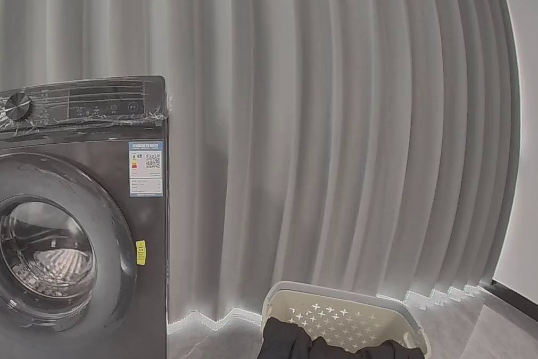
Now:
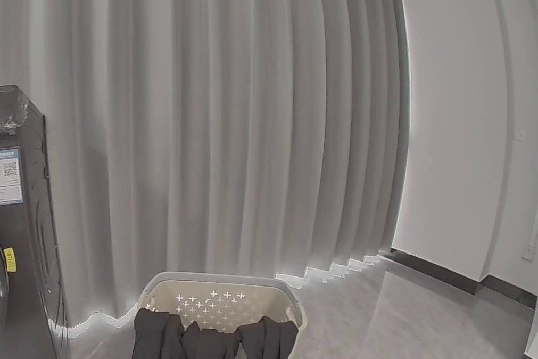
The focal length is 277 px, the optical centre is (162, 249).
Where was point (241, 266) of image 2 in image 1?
[346, 282]
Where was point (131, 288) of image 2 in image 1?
[233, 292]
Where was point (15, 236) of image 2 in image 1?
[148, 229]
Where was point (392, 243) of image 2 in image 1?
[494, 275]
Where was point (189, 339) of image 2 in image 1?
[315, 354]
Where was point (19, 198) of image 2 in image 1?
[159, 192]
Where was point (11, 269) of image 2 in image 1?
[140, 262]
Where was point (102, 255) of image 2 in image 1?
[210, 256]
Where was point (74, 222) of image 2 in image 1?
[186, 219]
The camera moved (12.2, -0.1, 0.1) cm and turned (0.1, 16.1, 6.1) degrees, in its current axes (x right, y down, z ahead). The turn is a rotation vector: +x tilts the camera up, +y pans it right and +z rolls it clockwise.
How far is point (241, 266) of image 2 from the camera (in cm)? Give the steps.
In image 1: (346, 282)
Lens distortion: too large to triangulate
Depth by eye ≈ 130.9 cm
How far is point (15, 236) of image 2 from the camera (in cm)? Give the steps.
In image 1: (148, 229)
Lens distortion: too large to triangulate
Depth by eye ≈ 54.3 cm
